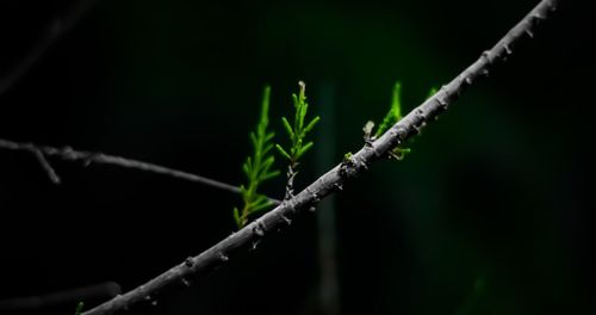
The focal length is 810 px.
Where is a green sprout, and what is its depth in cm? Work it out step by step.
Location: (258, 167)
Edge pixels: (243, 226), (269, 87)
Size in pixels = √((269 − 243)² + (226 − 87)²) = 141 px
Physical size ≈ 4.3 cm
Distance from the camera = focal length × physical size ÷ size in pixels = 810 × 4.3 ÷ 141 = 24.7 cm
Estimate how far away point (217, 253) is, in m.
0.222
